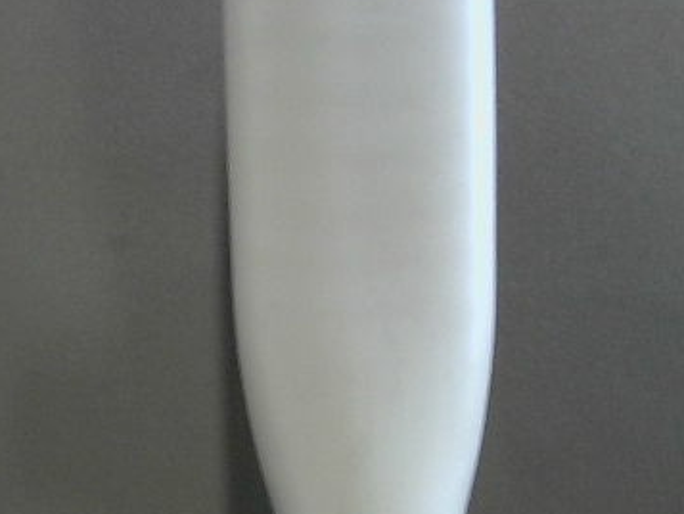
**What's the distance to pixel [198, 488] from the camera position? (Unit: cm) Reply in plain English.**
The camera is 22 centimetres from pixel [198, 488].

**Check: pixel [294, 480] nearer than 9 centimetres to camera? True or false?**
false

**Please report the distance between the lens and pixel [255, 401]. (Unit: cm) Reply in plain English.**
I'd estimate 14 centimetres.

**How far would I have to move to get from pixel [198, 488] to pixel [470, 83] in a straight line? (Unit: cm) Reply in plain English.**
13 centimetres or so.

**Which is closest to the camera between pixel [232, 319] and pixel [470, 83]? Reply in plain English.**
Pixel [470, 83] is the nearer one.

